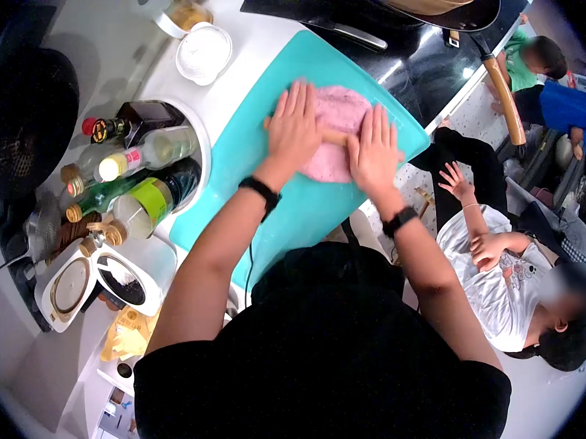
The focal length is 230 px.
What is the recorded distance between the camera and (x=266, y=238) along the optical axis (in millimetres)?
549

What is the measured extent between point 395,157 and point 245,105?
0.307 m

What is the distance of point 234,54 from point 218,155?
0.215m

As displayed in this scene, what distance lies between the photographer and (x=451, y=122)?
3.482 feet

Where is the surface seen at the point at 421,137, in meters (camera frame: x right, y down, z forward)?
(0.272, -0.173, 0.396)

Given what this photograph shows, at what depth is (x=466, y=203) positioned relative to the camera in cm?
61.3

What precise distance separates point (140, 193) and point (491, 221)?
3.431 feet

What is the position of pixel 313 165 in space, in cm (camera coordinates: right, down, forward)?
(4.0, -10.4, 43.0)

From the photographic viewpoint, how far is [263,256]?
560 millimetres

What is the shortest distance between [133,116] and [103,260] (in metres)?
0.437

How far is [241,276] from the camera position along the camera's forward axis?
595 millimetres

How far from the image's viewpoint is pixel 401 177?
1.263 meters

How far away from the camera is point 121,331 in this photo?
44.9 cm

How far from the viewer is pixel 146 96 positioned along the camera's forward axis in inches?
15.29

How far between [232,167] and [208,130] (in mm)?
98

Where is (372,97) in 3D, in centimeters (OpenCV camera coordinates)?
(14.8, -22.7, 35.7)

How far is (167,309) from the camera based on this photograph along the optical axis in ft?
0.762

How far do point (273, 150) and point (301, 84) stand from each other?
0.442 ft
